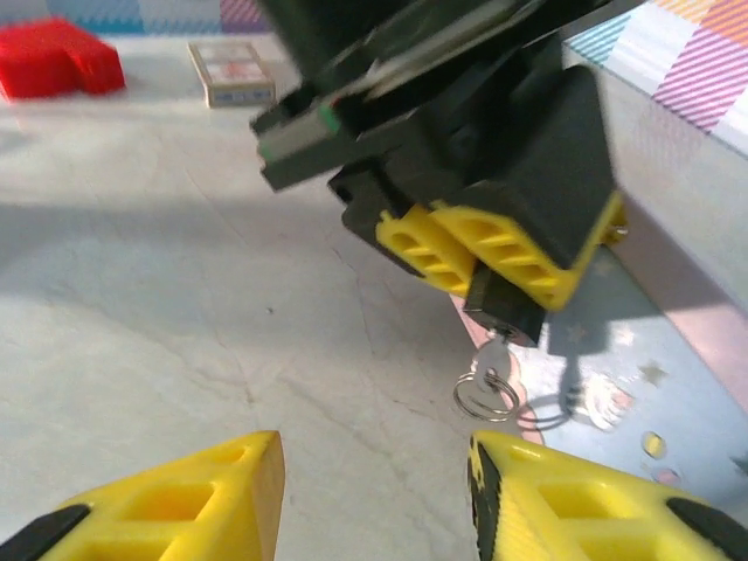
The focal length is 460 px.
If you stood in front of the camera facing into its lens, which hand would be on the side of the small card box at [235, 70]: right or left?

right

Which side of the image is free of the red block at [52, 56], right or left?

right

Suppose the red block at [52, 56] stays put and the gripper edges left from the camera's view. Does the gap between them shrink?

yes

